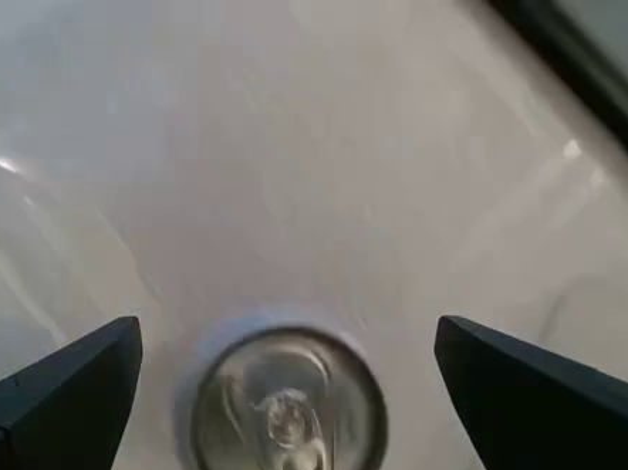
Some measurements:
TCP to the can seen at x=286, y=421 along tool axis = 4.1in.
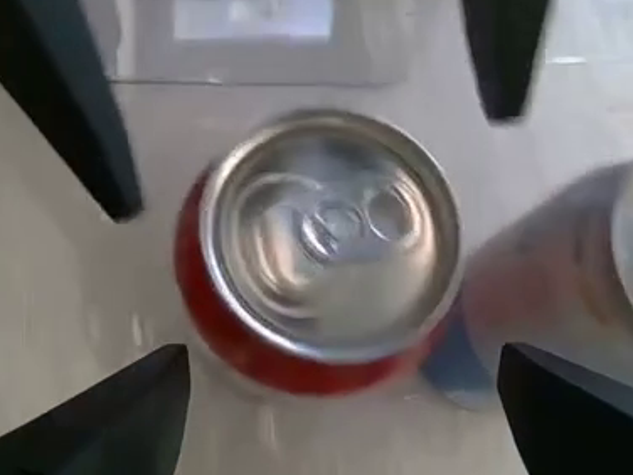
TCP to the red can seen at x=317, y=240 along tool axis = 0.3in.
